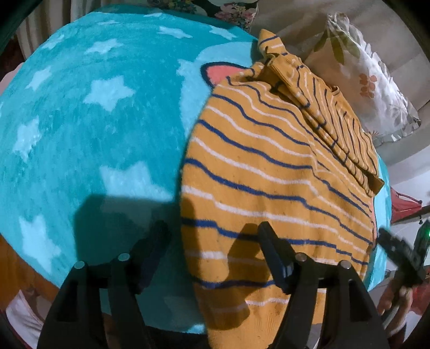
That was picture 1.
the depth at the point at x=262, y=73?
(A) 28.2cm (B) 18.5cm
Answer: (B)
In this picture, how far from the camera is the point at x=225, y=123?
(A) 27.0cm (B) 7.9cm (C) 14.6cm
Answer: (C)
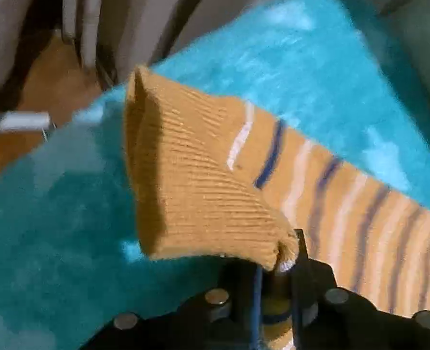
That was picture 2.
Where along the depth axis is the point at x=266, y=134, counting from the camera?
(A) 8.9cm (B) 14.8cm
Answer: (B)
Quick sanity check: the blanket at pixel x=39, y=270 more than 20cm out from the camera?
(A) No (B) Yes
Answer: (A)
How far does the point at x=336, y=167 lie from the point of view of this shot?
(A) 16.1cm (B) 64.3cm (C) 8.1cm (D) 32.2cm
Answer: (A)
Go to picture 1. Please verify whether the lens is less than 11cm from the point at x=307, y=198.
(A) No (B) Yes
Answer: (A)
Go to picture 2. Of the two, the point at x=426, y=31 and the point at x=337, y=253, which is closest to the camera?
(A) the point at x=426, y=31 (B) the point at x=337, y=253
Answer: (B)
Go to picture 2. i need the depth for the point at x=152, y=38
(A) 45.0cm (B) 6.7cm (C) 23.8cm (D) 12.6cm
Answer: (A)
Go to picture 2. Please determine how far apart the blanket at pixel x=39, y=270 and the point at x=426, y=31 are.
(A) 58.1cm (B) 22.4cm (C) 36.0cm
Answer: (C)
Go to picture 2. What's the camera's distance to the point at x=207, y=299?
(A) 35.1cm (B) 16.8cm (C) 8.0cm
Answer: (C)
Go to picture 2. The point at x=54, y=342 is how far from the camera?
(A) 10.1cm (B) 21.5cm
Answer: (A)
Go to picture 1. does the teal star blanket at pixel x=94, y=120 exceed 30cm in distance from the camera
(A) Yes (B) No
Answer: (B)
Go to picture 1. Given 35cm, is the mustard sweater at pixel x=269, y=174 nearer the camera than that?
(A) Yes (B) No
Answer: (A)
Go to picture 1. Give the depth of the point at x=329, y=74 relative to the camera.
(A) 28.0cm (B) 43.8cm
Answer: (A)
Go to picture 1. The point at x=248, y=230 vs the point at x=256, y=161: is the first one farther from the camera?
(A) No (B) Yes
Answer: (A)
